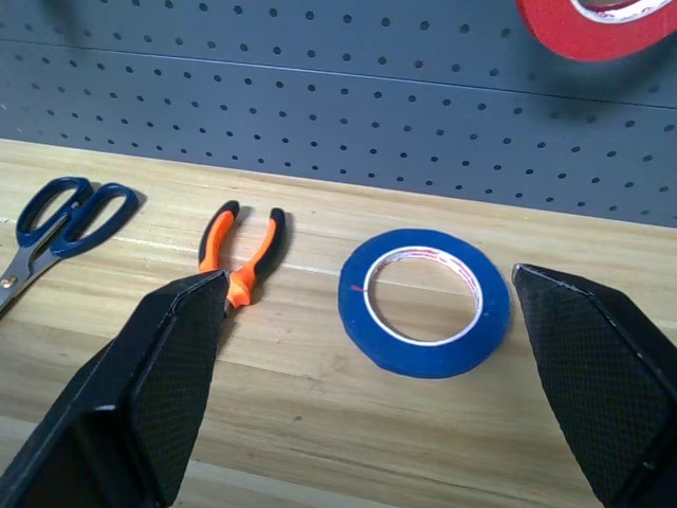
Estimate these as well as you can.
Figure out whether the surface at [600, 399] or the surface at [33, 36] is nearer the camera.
the surface at [600, 399]
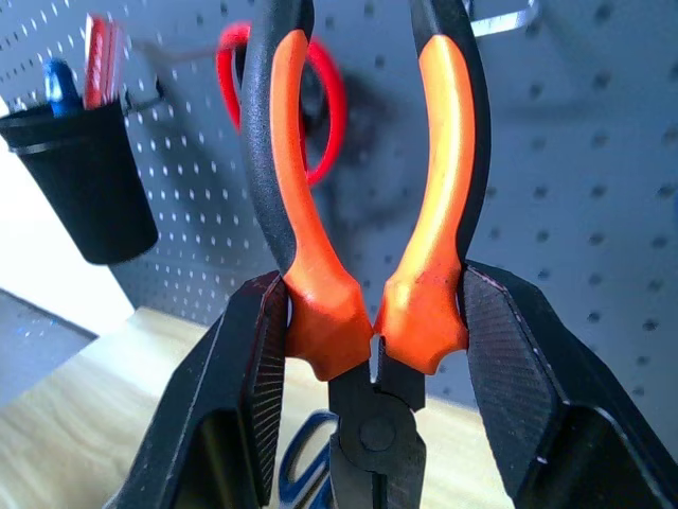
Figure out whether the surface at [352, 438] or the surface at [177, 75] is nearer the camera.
the surface at [352, 438]
